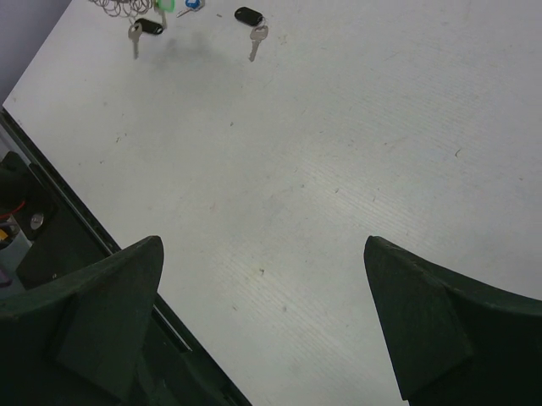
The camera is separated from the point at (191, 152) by 43.7 cm.
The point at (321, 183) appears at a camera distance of 35.4 cm.
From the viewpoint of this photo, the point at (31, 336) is 6.6 cm away.
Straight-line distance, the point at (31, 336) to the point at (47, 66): 75.2 cm.
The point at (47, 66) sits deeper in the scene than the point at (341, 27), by 25.0 cm.
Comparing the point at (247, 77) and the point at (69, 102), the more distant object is the point at (69, 102).
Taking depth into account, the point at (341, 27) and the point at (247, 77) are 12.9 cm apart.
